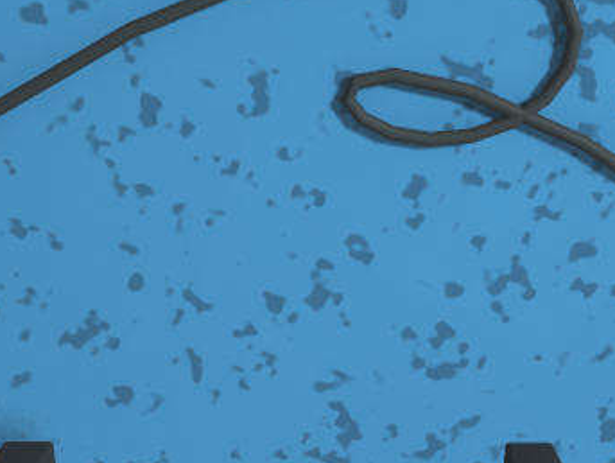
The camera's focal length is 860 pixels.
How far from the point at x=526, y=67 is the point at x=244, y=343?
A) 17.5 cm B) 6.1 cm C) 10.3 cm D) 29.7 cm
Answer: C
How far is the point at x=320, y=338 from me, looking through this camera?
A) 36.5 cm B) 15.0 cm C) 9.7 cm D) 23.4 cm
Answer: D
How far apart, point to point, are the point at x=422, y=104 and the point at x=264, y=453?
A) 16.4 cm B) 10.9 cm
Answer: B
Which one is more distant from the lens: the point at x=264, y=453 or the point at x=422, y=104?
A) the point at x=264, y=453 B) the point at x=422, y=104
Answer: A
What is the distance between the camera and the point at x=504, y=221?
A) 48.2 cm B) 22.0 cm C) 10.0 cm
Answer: B
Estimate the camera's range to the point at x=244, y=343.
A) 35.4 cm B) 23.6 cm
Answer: B
